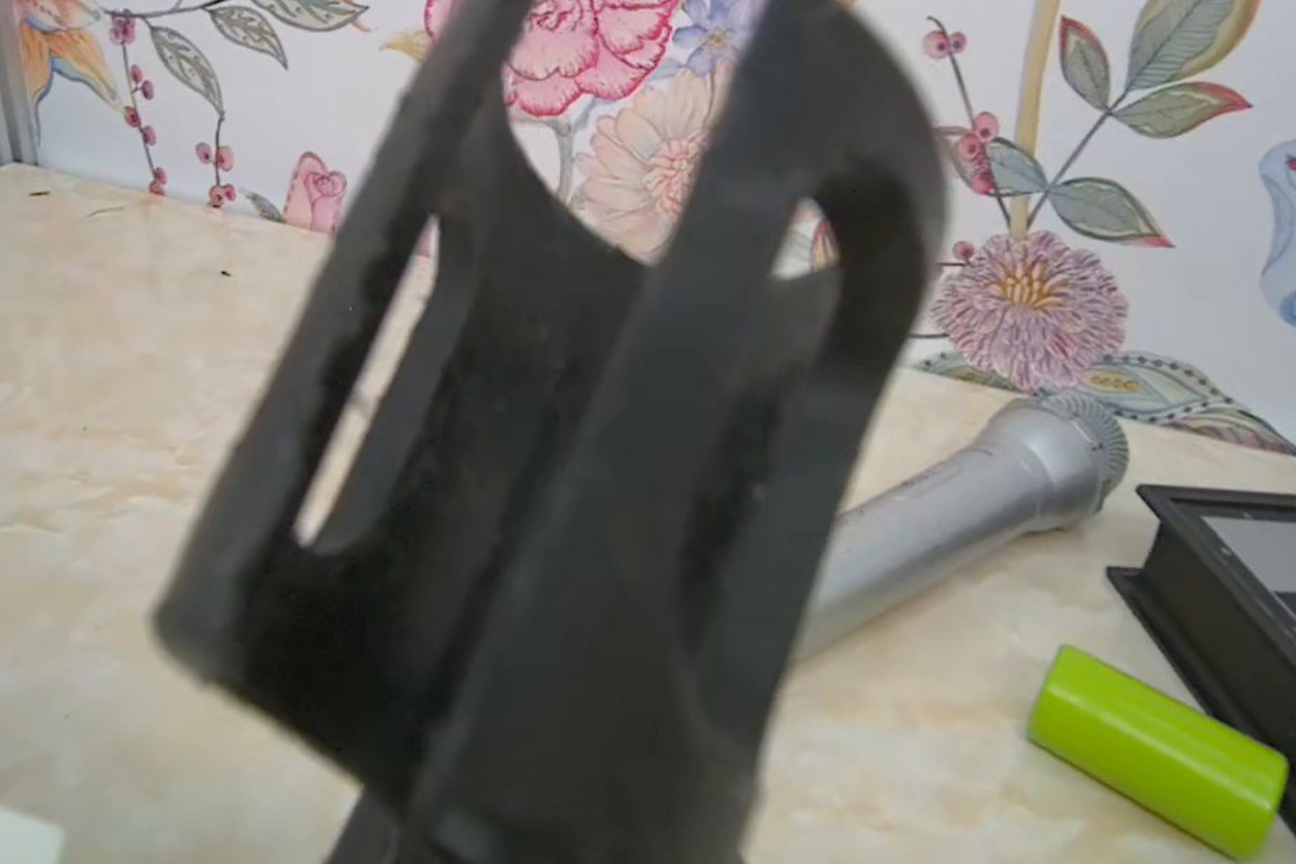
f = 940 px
1. Is the small green cylinder under 6.3 cm wide? Return a boolean.
true
2. Which way sideways should the small green cylinder move so that it sits halfway across the photo horizontally?
left
